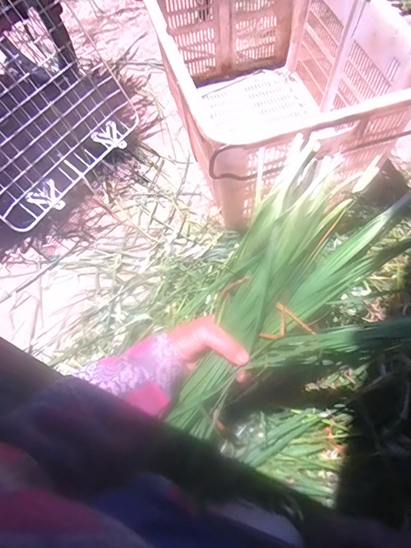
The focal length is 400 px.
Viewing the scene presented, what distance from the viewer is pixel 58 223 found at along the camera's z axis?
107.9 cm

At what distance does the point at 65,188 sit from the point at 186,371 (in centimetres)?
66.8

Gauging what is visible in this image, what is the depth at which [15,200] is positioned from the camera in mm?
910

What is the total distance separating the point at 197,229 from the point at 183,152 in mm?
276

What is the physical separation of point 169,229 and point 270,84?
2.122 feet

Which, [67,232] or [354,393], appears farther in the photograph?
[67,232]

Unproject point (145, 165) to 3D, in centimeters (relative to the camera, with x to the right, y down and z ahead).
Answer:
(-17.3, -31.5, 115.7)

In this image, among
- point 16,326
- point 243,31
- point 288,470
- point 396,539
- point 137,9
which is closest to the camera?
point 396,539

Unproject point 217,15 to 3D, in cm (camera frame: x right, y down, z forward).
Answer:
(3.7, -77.4, 117.3)

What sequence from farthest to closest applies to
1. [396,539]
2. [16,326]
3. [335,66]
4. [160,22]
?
[335,66] > [16,326] > [160,22] > [396,539]

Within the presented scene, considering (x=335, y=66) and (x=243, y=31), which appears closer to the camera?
(x=335, y=66)

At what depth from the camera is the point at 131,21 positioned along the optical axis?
147.5 centimetres

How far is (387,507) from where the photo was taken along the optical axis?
559 millimetres

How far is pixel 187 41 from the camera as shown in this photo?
1.199 metres

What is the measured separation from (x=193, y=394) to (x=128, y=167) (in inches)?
33.14

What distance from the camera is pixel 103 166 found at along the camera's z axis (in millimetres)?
1146

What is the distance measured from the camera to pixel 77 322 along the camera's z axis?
3.081 feet

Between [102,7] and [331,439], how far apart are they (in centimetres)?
166.8

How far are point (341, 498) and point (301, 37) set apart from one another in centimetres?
122.2

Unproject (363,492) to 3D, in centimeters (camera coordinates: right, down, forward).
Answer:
(22.2, 30.5, 55.7)

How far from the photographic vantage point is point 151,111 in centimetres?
125.8

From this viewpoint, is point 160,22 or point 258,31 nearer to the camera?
point 160,22

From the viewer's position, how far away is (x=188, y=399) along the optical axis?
0.468 meters
